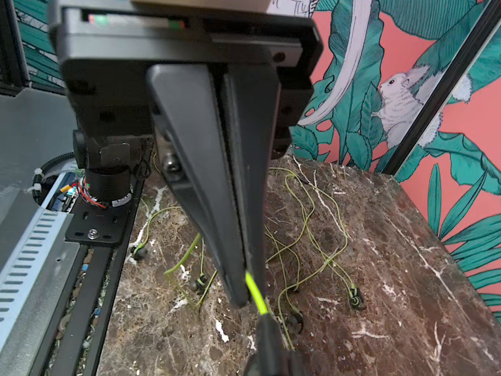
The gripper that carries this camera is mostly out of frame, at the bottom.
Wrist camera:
Teleop question: on the wrist feed, do I drive up or down to aim at the dark plug at <270, 348>?
up
